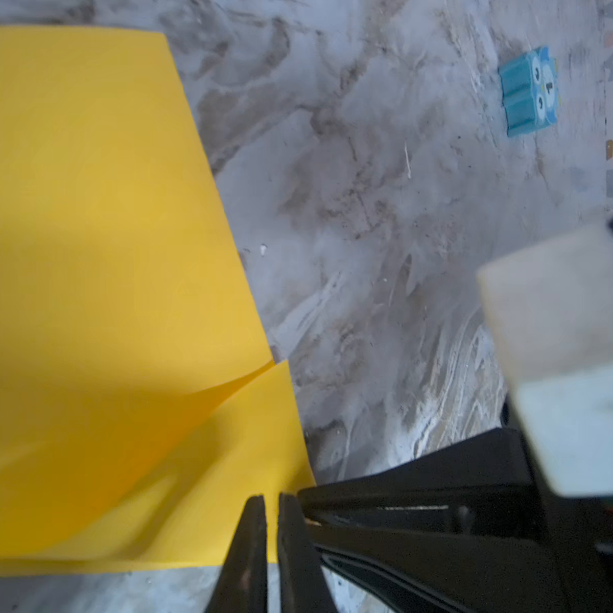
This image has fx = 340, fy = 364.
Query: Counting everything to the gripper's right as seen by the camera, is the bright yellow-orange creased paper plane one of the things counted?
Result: no
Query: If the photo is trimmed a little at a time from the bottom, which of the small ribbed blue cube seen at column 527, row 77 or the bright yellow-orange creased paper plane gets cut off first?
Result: the bright yellow-orange creased paper plane
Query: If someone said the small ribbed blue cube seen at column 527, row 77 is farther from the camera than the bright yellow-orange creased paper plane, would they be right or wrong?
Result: right
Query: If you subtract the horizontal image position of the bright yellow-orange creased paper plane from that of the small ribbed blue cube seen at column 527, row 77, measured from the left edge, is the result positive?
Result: yes
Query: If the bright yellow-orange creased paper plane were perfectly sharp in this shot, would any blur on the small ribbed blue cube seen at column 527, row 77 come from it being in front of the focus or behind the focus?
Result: behind the focus
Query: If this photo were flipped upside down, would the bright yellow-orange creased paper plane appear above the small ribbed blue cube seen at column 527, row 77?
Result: yes
